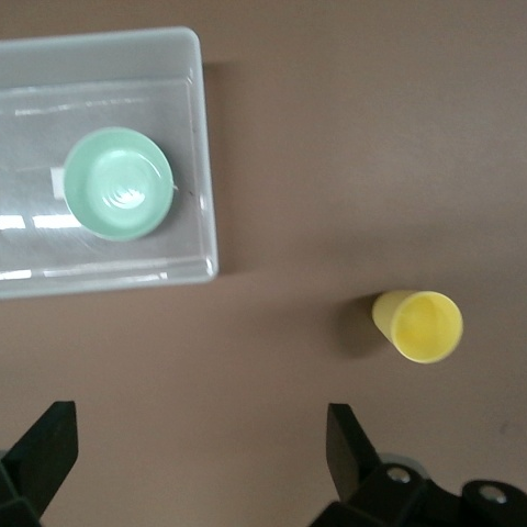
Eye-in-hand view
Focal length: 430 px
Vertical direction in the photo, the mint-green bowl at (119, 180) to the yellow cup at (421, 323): down.
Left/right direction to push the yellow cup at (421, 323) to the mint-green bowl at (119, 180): left.
